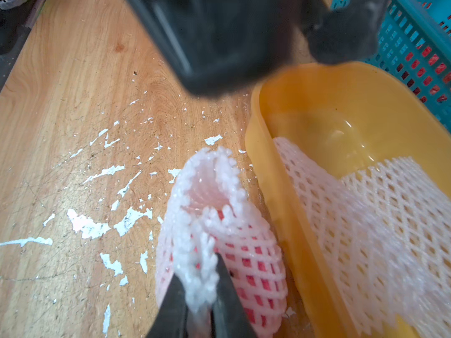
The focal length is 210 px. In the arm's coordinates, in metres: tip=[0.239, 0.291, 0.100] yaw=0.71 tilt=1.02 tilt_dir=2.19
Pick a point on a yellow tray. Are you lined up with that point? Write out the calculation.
Yellow tray: pixel (343, 110)
Going straight down, the gripper lands at: (202, 265)
Gap right in the picture ≈ 0.181 m
Gap up in the picture ≈ 0.160 m
Picture right, in the arm's axes = (cos(yaw), sin(yaw)) = (cos(0.71), sin(0.71)) = (0.758, 0.652)
Picture up, in the arm's axes = (-sin(yaw), cos(yaw)) = (-0.652, 0.758)
Move = gap right × picture right + gap up × picture up = 0.181 × (0.758, 0.652) + 0.160 × (-0.652, 0.758) = (0.033, 0.239) m
New position = tip + move = (0.239, 0.291) + (0.033, 0.239) = (0.272, 0.530) m
Length of the move = √(0.033² + 0.239²) = 0.241 m
Lined up (within 0.02 m)? 0.241 ≥ 0.02, so no
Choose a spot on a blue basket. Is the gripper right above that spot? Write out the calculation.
Blue basket: pixel (408, 44)
Going straight down, the gripper lands at: (202, 265)
Gap right in the picture ≈ 0.211 m
Gap up in the picture ≈ 0.188 m
Picture right, in the arm's axes = (cos(yaw), sin(yaw)) = (cos(0.71), sin(0.71)) = (0.758, 0.652)
Picture up, in the arm's axes = (-sin(yaw), cos(yaw)) = (-0.652, 0.758)
Move = gap right × picture right + gap up × picture up = 0.211 × (0.758, 0.652) + 0.188 × (-0.652, 0.758) = (0.037, 0.280) m
New position = tip + move = (0.239, 0.291) + (0.037, 0.280) = (0.276, 0.571) m
Length of the move = √(0.037² + 0.280²) = 0.282 m
Lined up (within 0.02 m)? 0.282 ≥ 0.02, so no
